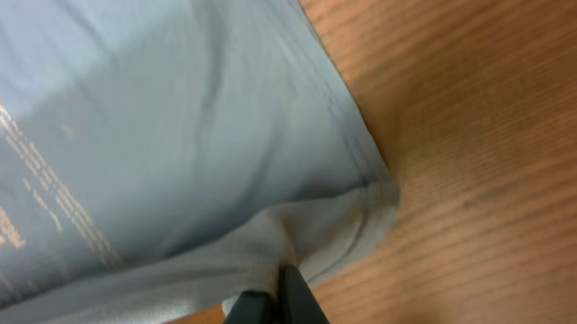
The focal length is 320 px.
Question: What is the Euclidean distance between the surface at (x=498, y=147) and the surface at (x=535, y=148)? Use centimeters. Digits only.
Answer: 1.8

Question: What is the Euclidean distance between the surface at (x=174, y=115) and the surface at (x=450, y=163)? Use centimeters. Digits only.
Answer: 18.1

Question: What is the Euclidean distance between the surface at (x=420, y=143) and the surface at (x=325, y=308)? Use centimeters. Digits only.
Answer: 14.7

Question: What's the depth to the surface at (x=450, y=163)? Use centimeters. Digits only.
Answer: 19.3

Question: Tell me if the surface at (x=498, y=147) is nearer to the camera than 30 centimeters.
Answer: yes

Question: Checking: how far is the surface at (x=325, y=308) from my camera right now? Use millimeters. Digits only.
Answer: 249

